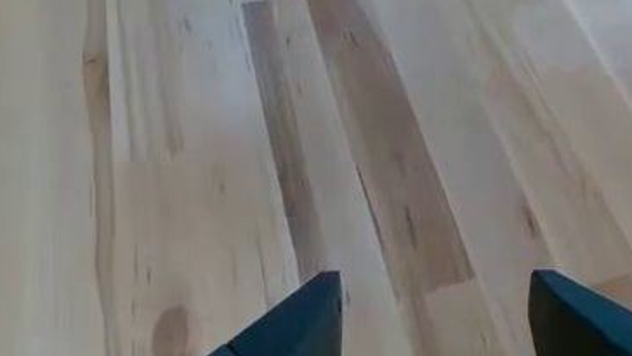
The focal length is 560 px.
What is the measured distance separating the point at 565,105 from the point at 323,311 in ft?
1.005

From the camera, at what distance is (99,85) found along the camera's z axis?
1.209 ft

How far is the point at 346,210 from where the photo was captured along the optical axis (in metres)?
0.310

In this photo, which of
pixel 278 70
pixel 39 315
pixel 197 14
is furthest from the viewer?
pixel 197 14

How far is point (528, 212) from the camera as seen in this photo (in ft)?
0.991

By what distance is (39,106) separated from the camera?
0.361 metres

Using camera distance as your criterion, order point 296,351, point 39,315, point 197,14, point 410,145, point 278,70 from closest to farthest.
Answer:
1. point 296,351
2. point 39,315
3. point 410,145
4. point 278,70
5. point 197,14

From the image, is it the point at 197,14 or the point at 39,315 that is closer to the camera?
the point at 39,315

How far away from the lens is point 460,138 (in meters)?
0.331

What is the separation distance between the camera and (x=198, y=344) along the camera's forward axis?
0.277 m

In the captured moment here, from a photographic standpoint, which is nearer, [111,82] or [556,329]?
[556,329]

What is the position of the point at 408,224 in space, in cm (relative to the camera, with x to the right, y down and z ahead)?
(5.1, 2.6, 30.3)

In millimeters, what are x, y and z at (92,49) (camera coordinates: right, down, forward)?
(-142, -82, 385)

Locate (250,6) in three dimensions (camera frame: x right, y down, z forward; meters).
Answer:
(-0.043, -0.118, 0.401)

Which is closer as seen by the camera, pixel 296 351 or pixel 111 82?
pixel 296 351

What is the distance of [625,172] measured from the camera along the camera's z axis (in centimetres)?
31.1

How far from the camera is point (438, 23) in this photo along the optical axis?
15.08 inches

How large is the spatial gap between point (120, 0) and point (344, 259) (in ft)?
0.814

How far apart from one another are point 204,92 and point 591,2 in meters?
0.278

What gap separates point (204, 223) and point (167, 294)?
42 millimetres

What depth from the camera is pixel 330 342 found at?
8.9 centimetres

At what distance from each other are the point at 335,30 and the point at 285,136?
9.3 cm

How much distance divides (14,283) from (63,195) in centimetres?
5.3
